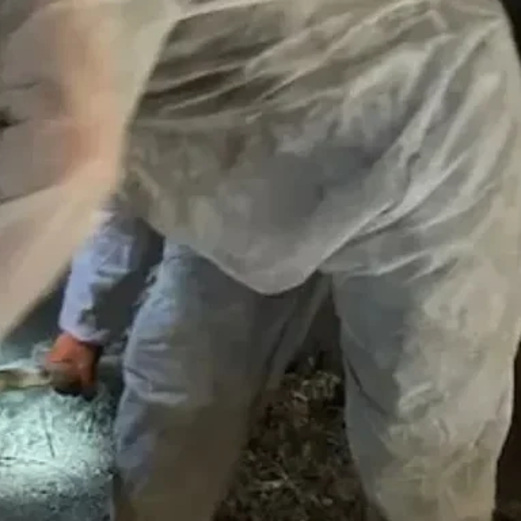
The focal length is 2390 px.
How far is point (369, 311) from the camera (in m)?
3.000
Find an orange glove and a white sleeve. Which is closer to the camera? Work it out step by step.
Orange glove: at (73, 365), depth: about 359.5 cm
White sleeve: at (37, 162), depth: about 245.9 cm
Depths: 245.9 < 359.5
Closer: white sleeve
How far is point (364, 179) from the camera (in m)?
2.828
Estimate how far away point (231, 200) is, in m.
2.853
